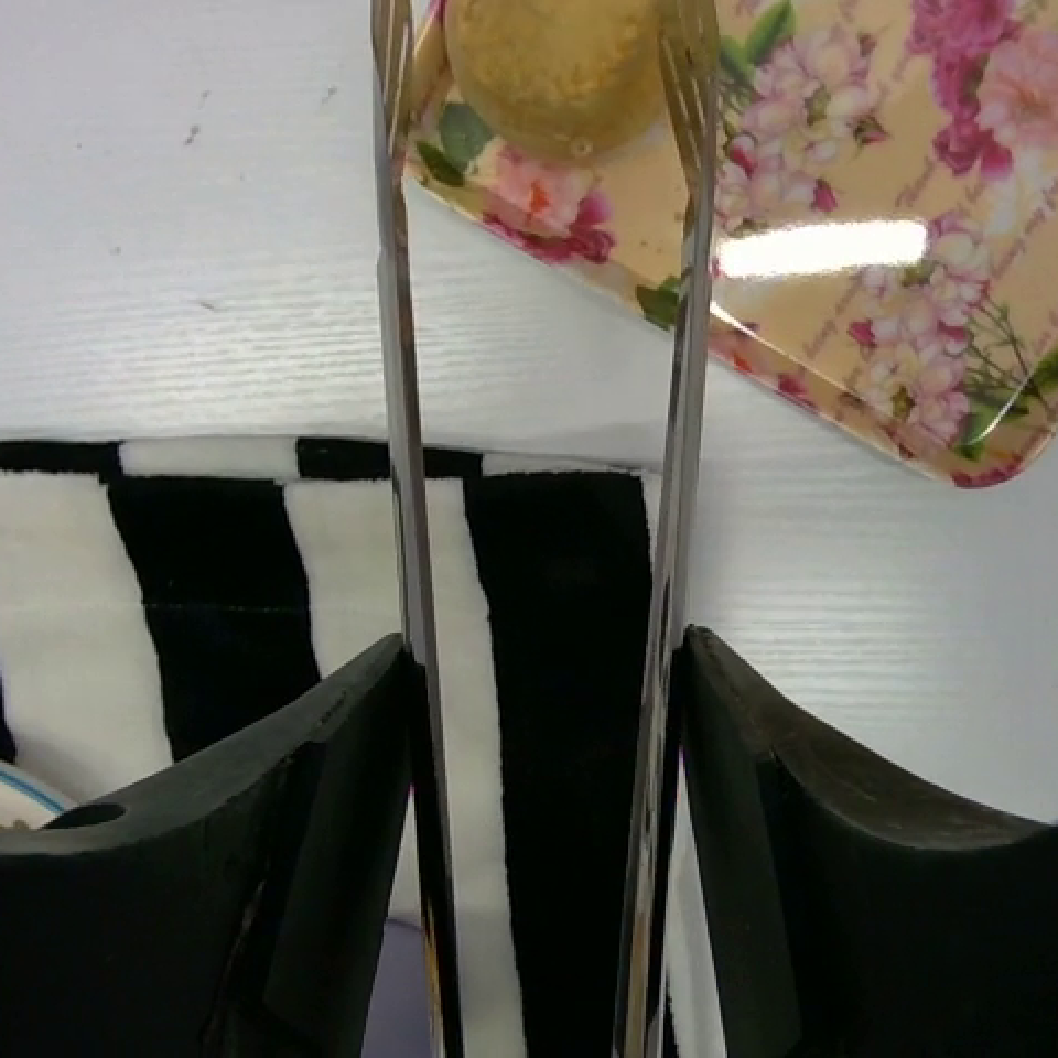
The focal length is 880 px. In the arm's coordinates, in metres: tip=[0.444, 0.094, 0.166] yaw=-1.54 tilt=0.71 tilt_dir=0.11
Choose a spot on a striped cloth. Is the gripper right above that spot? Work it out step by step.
Striped cloth: at (93, 611)
Where the gripper would land: (590, 537)
Gap right in the picture: about -0.168 m
Gap up in the picture: about -0.028 m
Picture right, in the arm's axes = (cos(yaw), sin(yaw)) = (cos(-1.54), sin(-1.54)) = (0.031, -1.000)
Picture up, in the arm's axes = (-sin(yaw), cos(yaw)) = (1.000, 0.031)
Move = gap right * picture right + gap up * picture up = -0.168 * (0.031, -1.000) + (-0.028) * (1.000, 0.031) = (-0.033, 0.167) m
New position = tip + move = (0.444, 0.094) + (-0.033, 0.167) = (0.411, 0.261) m
Length of the move = sqrt((-0.033)^2 + 0.167^2) = 0.170 m
Lined up (within 0.02 m)? 0.170 >= 0.02, so no
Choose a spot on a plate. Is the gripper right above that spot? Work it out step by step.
Plate: at (964, 186)
Where the gripper would land: (590, 537)
Gap right in the picture: about 0.106 m
Gap up in the picture: about 0.099 m
Picture right, in the arm's axes = (cos(yaw), sin(yaw)) = (cos(-1.54), sin(-1.54)) = (0.031, -1.000)
Picture up, in the arm's axes = (-sin(yaw), cos(yaw)) = (1.000, 0.031)
Move = gap right * picture right + gap up * picture up = 0.106 * (0.031, -1.000) + 0.099 * (1.000, 0.031) = (0.102, -0.103) m
New position = tip + move = (0.444, 0.094) + (0.102, -0.103) = (0.546, -0.009) m
Length of the move = sqrt(0.102^2 + (-0.103)^2) = 0.145 m
Lined up (within 0.02 m)? 0.145 >= 0.02, so no
